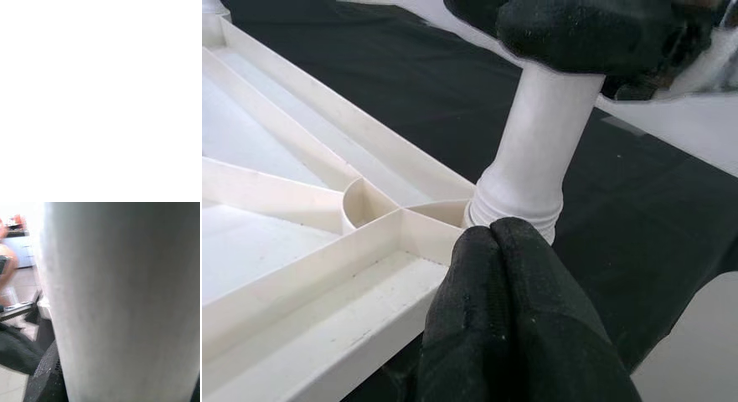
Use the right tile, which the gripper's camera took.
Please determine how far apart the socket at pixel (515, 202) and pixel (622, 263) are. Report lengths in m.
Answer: 0.139m
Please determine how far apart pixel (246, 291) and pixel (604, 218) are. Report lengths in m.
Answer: 0.284m
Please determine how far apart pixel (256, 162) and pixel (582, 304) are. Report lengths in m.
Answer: 0.292m
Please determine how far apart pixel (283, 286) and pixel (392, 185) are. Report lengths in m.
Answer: 0.123m
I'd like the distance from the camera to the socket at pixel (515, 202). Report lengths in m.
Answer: 0.193m
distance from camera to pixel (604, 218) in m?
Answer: 0.321m
